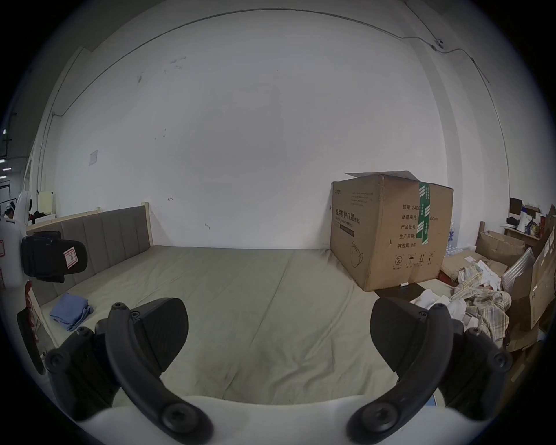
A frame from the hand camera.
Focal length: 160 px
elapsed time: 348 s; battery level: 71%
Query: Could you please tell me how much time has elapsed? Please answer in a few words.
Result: 348 seconds
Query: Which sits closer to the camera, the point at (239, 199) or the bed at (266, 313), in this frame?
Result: the bed at (266, 313)
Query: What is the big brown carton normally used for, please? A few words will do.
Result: Packing and shipping goods
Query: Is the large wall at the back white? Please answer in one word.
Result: Yes
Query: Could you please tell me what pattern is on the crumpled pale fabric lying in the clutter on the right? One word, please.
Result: Checked
